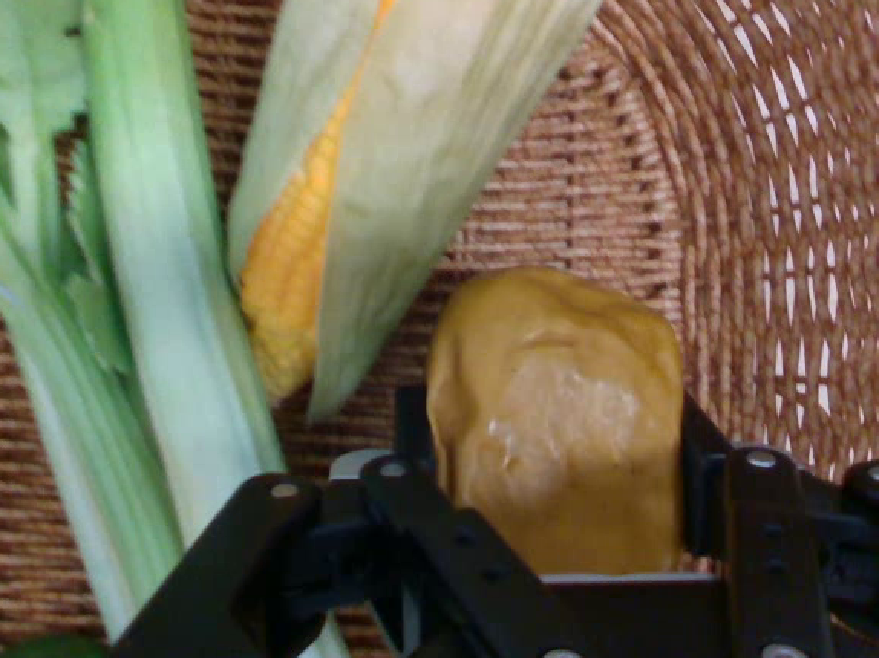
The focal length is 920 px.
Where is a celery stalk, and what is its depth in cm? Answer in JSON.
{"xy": [161, 268], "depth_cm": 19.1}
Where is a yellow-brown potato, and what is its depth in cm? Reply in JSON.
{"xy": [559, 421], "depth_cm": 16.1}
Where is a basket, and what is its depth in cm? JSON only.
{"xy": [758, 146], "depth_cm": 21.3}
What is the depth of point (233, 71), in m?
0.237
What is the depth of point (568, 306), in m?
0.170
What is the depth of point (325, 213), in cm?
17.4
